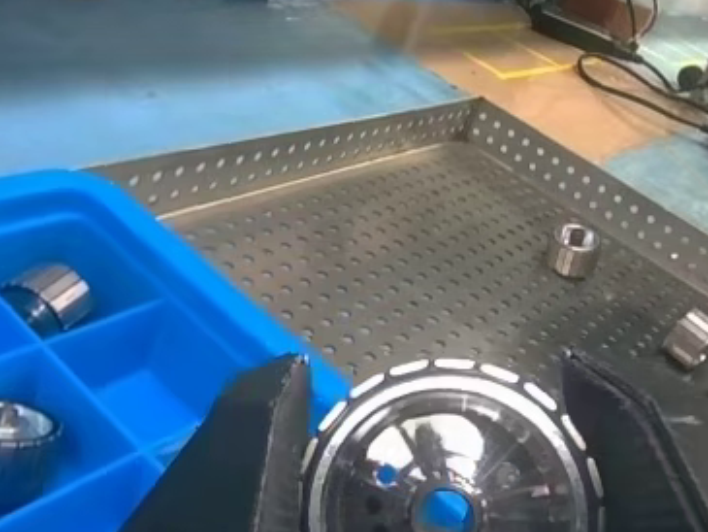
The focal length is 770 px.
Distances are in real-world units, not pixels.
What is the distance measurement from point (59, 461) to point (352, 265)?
0.220 metres

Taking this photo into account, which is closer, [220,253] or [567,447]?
[567,447]

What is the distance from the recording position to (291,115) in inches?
22.71

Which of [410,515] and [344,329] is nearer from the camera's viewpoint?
[410,515]

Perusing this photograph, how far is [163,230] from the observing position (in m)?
0.302

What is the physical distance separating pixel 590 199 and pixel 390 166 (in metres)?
0.165

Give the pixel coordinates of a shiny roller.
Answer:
[447, 517]

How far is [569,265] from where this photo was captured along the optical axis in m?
0.496

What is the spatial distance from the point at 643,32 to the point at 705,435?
3.858ft

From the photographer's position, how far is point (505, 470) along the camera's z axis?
92 mm

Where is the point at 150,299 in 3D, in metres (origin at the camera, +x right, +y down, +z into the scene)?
(-0.079, 0.013, 0.292)

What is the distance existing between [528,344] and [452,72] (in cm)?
44.6

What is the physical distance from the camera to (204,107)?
53.7cm

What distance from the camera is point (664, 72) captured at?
1088 millimetres

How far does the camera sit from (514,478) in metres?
0.091

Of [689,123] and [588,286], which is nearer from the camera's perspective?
[588,286]

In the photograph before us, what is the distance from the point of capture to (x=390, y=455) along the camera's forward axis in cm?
9.5

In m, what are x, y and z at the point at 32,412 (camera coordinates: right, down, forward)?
(-0.104, 0.047, 0.240)
